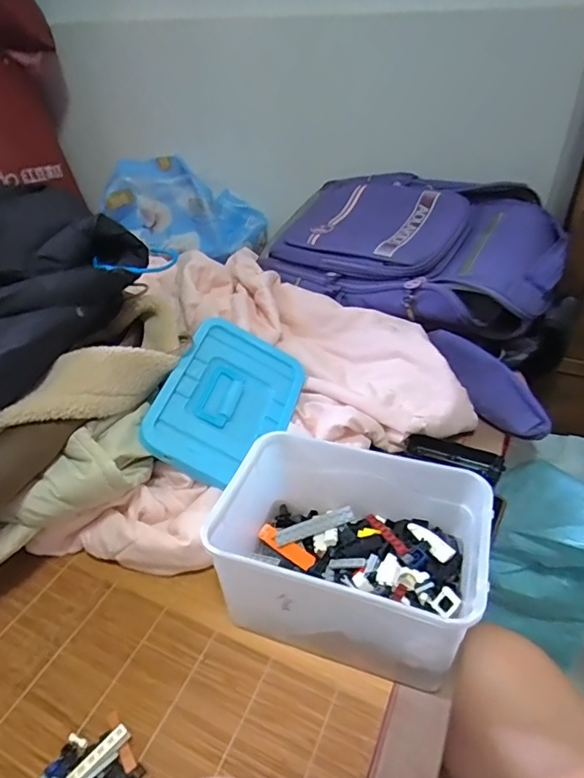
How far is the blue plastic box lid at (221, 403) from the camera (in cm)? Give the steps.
Endpoints: (264, 341), (185, 474)
True span ≈ 18.4 cm
Span in pixels = sqrt((264 - 185)^2 + (474 - 341)^2) = 155 px
Focal length ≈ 510 px
Distance from the camera = focal length * true span / span in pixels = 510 * 18.4 / 155 = 60.5 cm
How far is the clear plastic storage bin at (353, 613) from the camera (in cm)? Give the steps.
Endpoints: (212, 508), (487, 598)
True span ≈ 25.6 cm
Span in pixels = sqrt((487 - 212)^2 + (598 - 508)^2) = 289 px
Distance from the camera = focal length * true span / span in pixels = 510 * 25.6 / 289 = 45.2 cm
